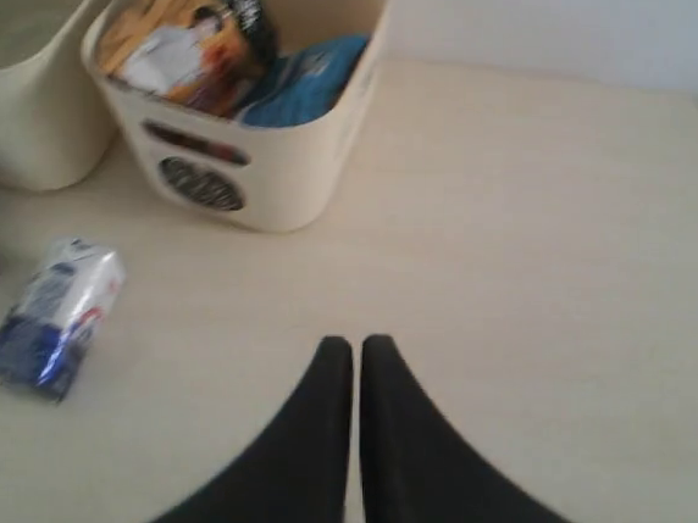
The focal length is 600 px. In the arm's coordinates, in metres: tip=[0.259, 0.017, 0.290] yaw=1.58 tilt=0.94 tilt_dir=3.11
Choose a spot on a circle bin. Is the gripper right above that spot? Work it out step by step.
Circle bin: at (44, 126)
Going straight down, the gripper lands: below the image
Offset right in the image ≈ -0.211 m
Offset up in the image ≈ 0.251 m
Image right, in the arm's axes = (cos(yaw), sin(yaw)) = (cos(1.58), sin(1.58)) = (-0.009, 1.000)
Image up, in the arm's axes = (-sin(yaw), cos(yaw)) = (-1.000, -0.009)
Move = offset right × image right + offset up × image up = -0.211 × (-0.009, 1.000) + 0.251 × (-1.000, -0.009) = (-0.249, -0.213) m
New position = tip + move = (0.259, 0.017) + (-0.249, -0.213) = (0.010, -0.196) m
Distance to move = √((-0.249)² + (-0.213)²) = 0.328 m
Lined up (within 0.02 m)? 0.328 ≥ 0.02, so no
